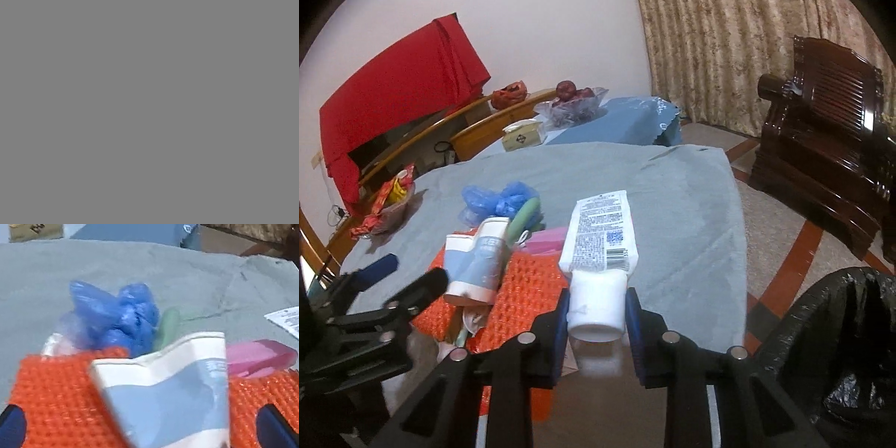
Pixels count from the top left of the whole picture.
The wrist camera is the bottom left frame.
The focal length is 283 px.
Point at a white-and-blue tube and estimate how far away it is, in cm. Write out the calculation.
Position in the image: (168, 397)
Opposite edges: (114, 420), (228, 389)
Apparent span = √((228 − 114)² + (420 − 389)²) = 118 px
Actual span ≈ 6.5 cm
Distance from the camera = focal length × actual span / apparent span = 283 × 6.5 / 118 = 15.6 cm
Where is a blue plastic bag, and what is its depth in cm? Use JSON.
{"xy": [113, 310], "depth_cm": 22.6}
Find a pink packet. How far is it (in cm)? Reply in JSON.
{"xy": [260, 353], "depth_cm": 20.9}
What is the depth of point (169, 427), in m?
0.14
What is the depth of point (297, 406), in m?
0.16
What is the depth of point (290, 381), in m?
0.18
